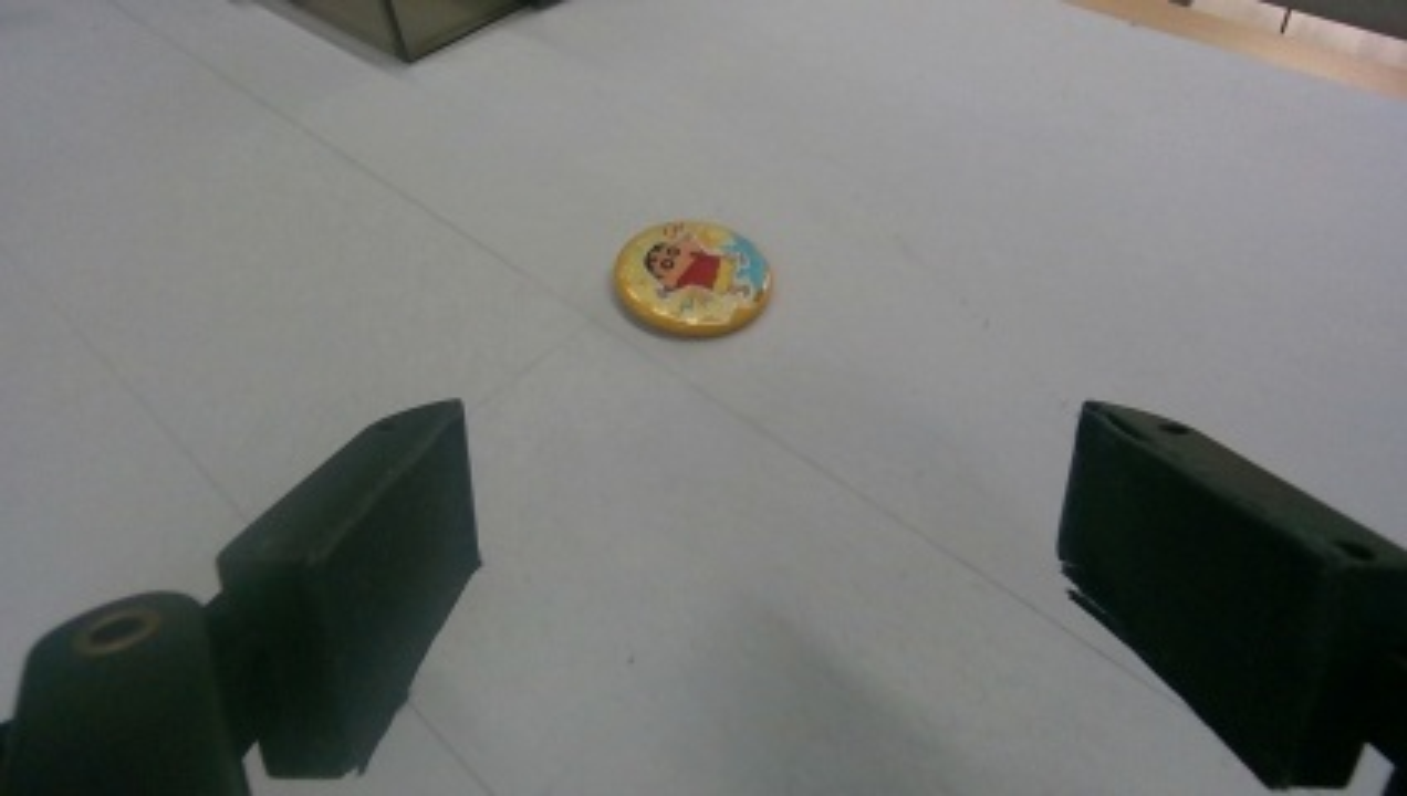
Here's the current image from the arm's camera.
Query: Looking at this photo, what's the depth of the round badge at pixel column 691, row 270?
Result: 0.201 m.
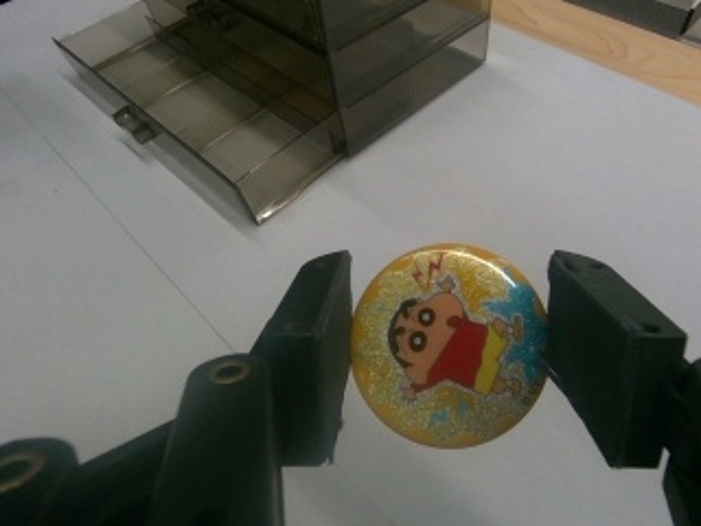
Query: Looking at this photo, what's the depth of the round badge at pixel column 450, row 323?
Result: 0.086 m.
